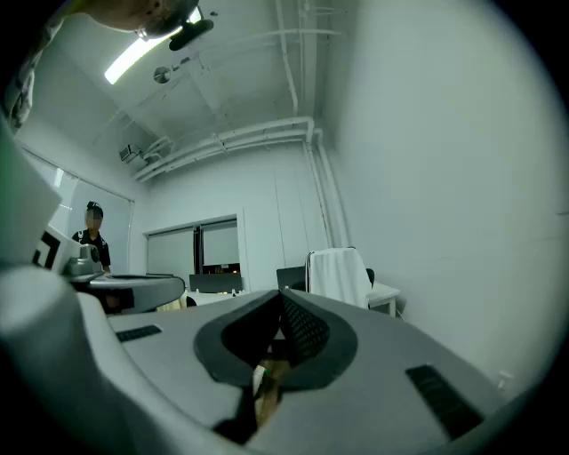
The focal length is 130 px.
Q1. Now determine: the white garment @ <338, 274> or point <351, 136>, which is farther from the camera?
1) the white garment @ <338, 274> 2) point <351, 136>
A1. 2

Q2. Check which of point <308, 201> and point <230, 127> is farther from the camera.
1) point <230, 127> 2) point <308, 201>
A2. 1

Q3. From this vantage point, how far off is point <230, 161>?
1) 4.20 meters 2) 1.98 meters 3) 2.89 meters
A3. 2

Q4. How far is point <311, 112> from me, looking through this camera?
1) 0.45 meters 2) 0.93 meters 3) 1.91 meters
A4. 3

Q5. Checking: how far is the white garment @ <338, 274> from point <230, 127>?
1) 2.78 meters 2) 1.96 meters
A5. 1

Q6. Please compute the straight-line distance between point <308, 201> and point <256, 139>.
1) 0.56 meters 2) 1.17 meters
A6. 2

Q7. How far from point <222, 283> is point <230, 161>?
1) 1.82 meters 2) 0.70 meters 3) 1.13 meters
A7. 1

